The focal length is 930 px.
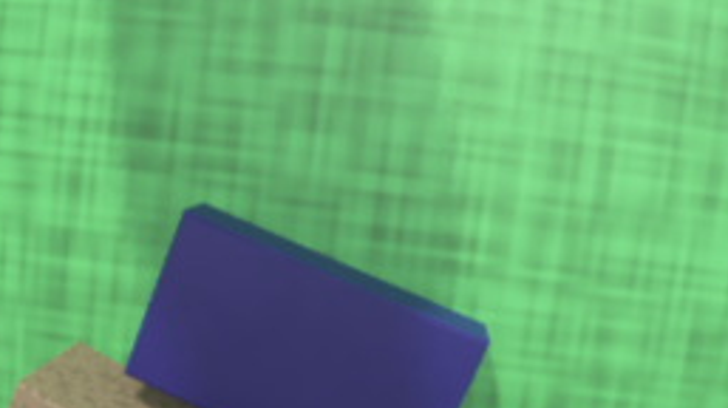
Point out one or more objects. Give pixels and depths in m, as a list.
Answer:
- block [307,349]: 0.158 m

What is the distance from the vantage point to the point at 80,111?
173mm

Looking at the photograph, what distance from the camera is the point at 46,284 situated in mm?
177

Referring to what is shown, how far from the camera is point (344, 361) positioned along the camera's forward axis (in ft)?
0.516

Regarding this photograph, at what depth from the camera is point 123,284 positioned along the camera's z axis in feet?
0.576

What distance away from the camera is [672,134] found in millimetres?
166

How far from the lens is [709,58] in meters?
0.164

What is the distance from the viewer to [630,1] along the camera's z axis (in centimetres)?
16.4
